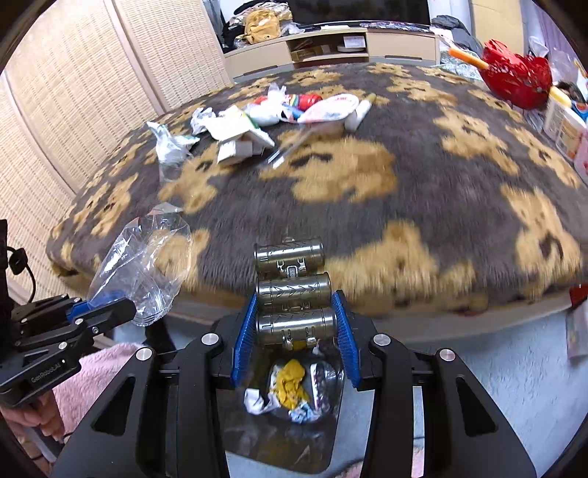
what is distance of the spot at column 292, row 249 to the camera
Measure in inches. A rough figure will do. 5 in
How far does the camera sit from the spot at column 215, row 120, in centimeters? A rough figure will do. 27 cm
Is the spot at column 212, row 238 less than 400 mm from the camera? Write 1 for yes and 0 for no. 1
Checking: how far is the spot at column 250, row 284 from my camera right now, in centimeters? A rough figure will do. 15 cm
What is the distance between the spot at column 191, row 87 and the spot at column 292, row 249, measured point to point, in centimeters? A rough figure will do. 102 cm
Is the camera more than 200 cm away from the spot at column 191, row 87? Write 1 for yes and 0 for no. 0
